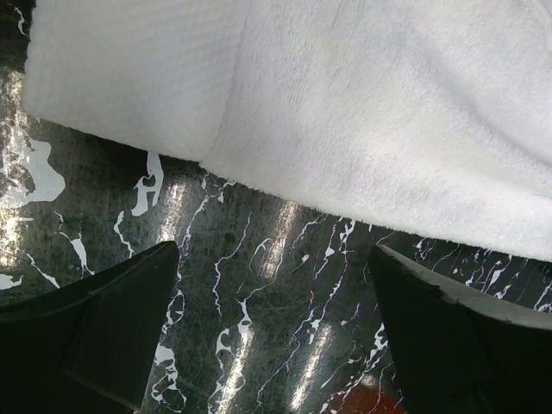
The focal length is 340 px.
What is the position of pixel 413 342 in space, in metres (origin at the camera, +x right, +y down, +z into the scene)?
(0.043, 0.042, 0.105)

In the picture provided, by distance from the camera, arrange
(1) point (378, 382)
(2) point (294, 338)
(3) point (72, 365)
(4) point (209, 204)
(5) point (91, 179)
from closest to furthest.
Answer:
1. (3) point (72, 365)
2. (5) point (91, 179)
3. (4) point (209, 204)
4. (2) point (294, 338)
5. (1) point (378, 382)

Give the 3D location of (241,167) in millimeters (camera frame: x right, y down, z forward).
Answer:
(-20, -23, 186)

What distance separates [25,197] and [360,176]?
0.188m

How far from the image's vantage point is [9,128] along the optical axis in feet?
0.484

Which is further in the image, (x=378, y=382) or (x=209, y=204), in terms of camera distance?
(x=378, y=382)

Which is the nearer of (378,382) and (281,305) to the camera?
(281,305)

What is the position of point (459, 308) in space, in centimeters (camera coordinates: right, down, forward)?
(4.4, 2.4, 8.0)

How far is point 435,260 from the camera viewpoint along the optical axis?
32.0 cm

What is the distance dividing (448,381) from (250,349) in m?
0.202

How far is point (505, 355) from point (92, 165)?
0.178m

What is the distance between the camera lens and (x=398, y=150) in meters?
0.230

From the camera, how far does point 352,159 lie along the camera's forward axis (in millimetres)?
215

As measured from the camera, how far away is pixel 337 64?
189 millimetres

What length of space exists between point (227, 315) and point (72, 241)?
0.113 m

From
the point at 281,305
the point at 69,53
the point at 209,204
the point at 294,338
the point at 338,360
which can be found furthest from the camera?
the point at 338,360

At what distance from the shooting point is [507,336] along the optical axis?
0.210 feet

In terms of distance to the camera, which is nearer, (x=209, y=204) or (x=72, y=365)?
(x=72, y=365)

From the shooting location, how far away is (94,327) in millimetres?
84

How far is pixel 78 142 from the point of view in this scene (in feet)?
0.527

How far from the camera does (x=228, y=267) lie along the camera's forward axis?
22.5cm

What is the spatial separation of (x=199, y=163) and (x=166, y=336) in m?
0.124

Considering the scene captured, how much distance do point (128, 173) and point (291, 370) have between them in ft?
0.725
